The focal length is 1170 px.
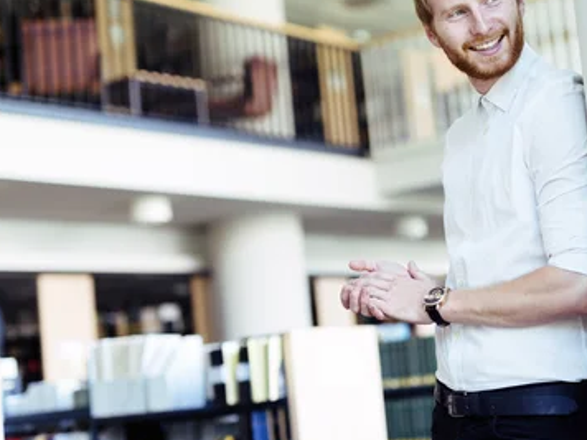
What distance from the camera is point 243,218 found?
10.5 metres

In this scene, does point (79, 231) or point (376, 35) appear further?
point (376, 35)

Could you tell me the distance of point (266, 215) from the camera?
34.2 feet

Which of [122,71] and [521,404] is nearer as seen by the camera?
[521,404]

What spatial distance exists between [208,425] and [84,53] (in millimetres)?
4778

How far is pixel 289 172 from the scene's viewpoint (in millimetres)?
10095

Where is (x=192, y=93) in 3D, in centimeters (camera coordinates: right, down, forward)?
(-94, -118, 1102)

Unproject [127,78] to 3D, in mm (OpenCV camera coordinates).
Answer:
(-1392, -1193, 9971)

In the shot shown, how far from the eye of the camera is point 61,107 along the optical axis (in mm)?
8416

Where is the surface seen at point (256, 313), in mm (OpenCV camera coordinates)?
(-323, 820, 10265)

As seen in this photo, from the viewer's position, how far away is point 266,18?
11.0 m

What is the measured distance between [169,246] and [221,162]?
1607mm

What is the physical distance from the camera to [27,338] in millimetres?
9912

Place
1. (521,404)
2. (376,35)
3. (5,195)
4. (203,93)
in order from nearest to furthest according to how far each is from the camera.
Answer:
(521,404) < (5,195) < (203,93) < (376,35)

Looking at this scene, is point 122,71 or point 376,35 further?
point 376,35

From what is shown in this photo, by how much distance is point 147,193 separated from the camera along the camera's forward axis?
9099mm

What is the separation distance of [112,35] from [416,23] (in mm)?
4393

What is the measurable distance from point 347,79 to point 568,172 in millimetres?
10281

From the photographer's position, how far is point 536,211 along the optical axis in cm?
154

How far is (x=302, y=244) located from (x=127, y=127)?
2.97 m

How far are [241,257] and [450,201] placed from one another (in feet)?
28.9

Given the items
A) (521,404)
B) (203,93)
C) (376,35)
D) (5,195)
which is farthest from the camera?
(376,35)

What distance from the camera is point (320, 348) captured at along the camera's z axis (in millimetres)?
4970
